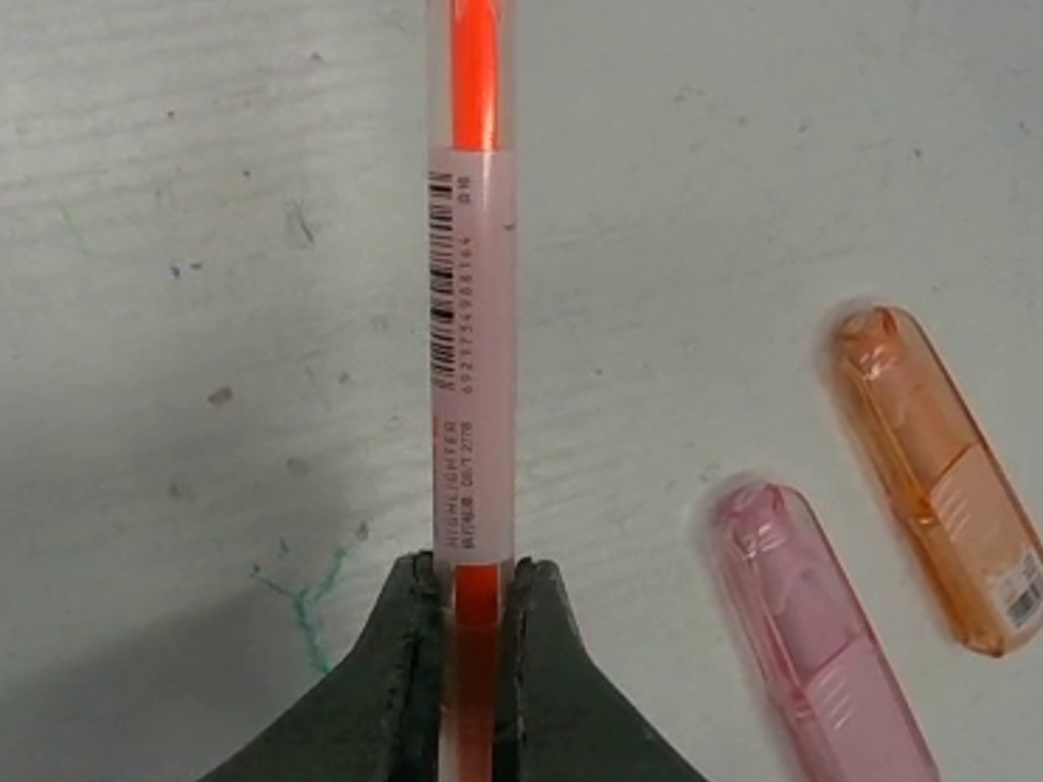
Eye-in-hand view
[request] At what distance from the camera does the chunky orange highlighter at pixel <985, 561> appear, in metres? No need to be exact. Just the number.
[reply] 0.23
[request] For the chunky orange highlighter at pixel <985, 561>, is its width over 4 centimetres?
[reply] nope
